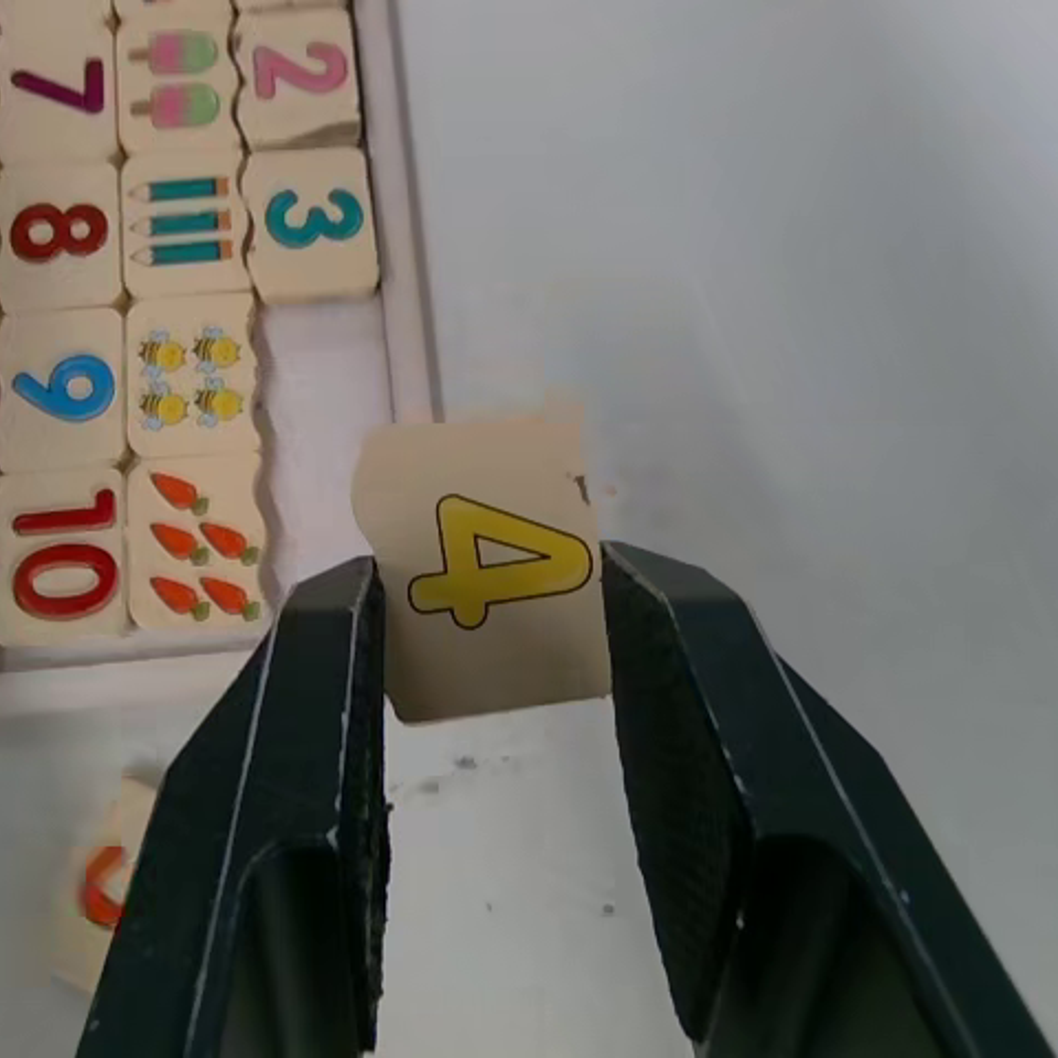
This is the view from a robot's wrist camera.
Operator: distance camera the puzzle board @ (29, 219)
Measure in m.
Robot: 0.188 meters
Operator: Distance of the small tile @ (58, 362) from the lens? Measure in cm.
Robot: 18.2 centimeters
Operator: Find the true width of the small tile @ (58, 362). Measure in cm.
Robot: 2.5 centimeters
